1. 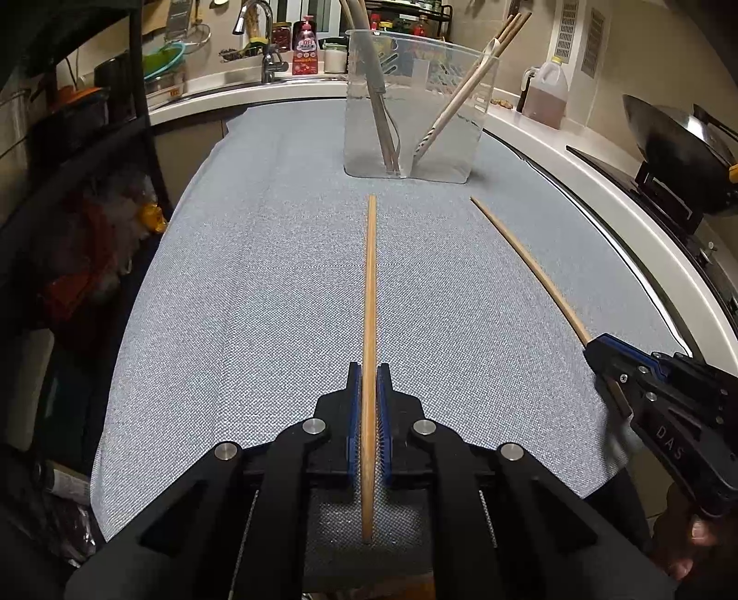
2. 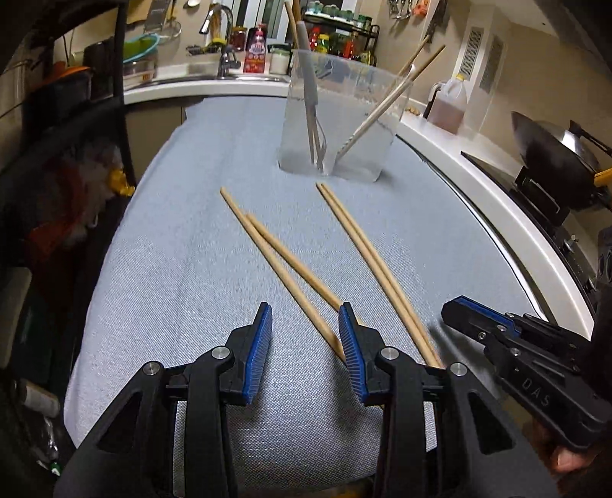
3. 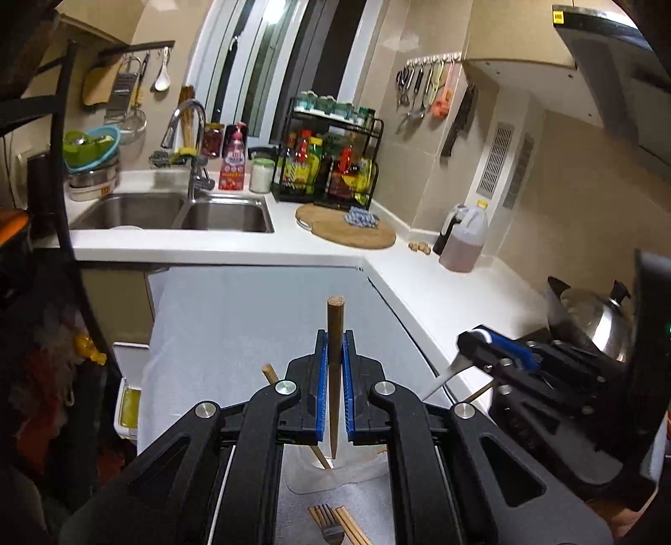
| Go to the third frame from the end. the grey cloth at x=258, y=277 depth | 6.5 inches. |
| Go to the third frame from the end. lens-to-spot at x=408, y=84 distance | 8.0 inches. |
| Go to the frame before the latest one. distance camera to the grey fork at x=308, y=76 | 7.9 inches. |
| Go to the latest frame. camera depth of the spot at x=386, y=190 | 38.8 inches. |
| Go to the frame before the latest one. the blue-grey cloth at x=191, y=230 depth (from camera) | 7.3 inches. |
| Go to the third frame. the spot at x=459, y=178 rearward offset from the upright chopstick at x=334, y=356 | 26.7 inches. |
